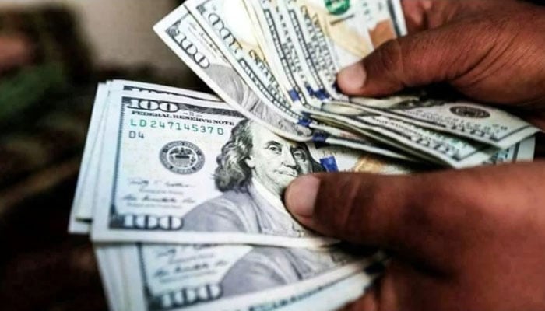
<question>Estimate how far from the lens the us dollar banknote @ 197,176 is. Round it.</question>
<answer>About 40 cm</answer>
